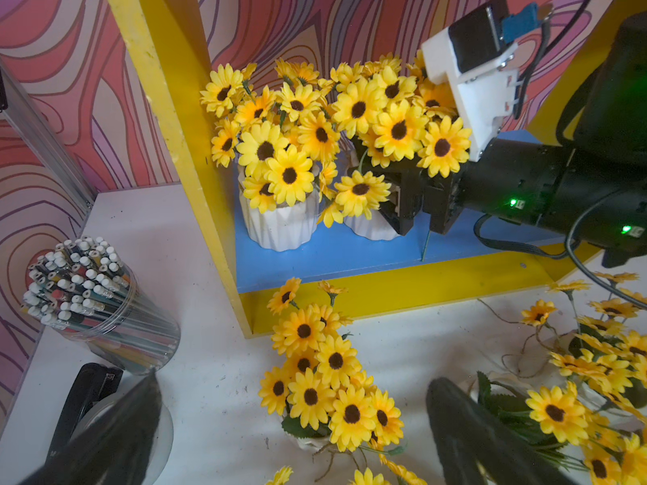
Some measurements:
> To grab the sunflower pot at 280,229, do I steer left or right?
left
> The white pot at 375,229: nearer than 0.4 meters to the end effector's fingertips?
yes
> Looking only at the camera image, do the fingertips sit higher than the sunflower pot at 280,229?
no
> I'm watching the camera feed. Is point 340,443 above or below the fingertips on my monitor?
below
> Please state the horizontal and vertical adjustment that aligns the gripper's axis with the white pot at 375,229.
0.095 meters right / 0.042 meters down
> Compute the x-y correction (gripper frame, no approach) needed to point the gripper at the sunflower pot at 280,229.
0.011 meters left / 0.033 meters down
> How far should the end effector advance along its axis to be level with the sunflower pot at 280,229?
about 0.196 meters
